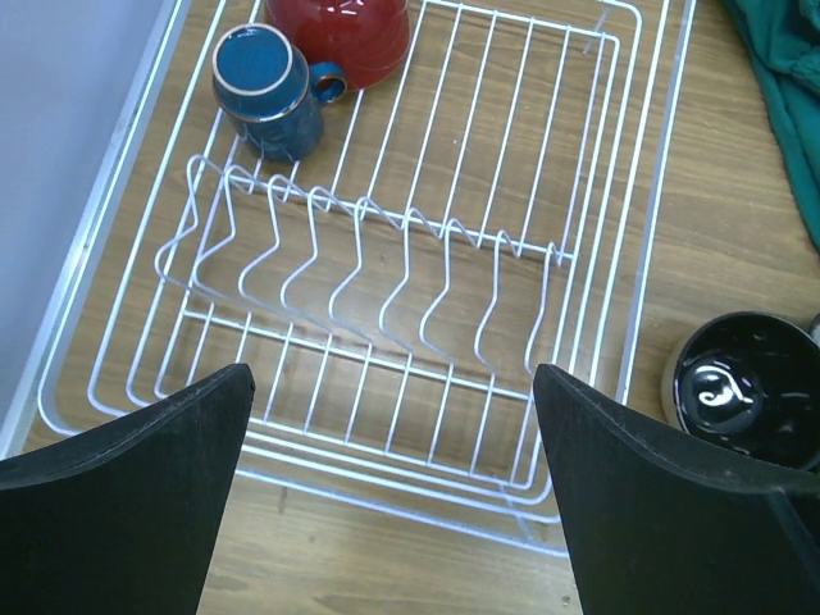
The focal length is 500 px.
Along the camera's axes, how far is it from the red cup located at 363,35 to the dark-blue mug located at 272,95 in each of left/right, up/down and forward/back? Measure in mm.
52 millimetres left; 64 millimetres down; 48 millimetres back

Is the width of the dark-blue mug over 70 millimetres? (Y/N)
Y

